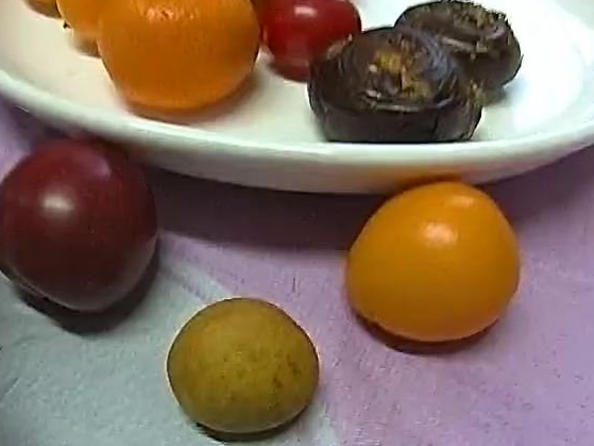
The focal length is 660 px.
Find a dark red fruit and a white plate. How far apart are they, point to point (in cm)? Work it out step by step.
Dark red fruit: at (71, 224), depth ≈ 13.1 cm
White plate: at (584, 31), depth ≈ 20.2 cm
Offset across the image ≈ 19.2 cm
Depth offset = 20.2 − 13.1 = 7.1 cm
Total distance = √(offset across the image² + depth offset²) = √(19.2² + 7.1²) = 20.5 cm
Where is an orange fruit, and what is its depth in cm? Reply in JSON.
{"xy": [431, 266], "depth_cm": 12.8}
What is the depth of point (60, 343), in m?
0.150
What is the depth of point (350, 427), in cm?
13.4
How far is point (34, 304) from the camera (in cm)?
15.7
